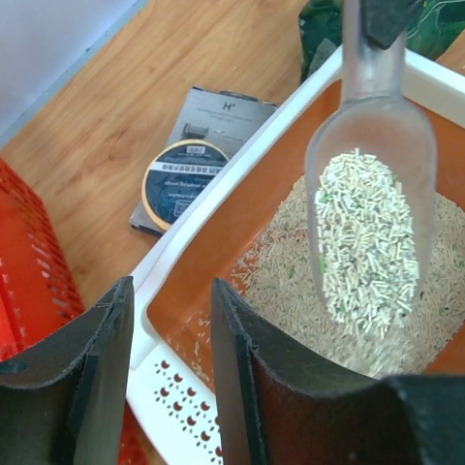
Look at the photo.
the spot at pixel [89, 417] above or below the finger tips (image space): below
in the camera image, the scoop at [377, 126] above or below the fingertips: above
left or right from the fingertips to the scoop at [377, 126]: right
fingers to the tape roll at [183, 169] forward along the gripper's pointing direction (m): 0.260
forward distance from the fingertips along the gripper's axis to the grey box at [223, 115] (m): 0.352
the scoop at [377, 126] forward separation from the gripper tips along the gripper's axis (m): 0.082
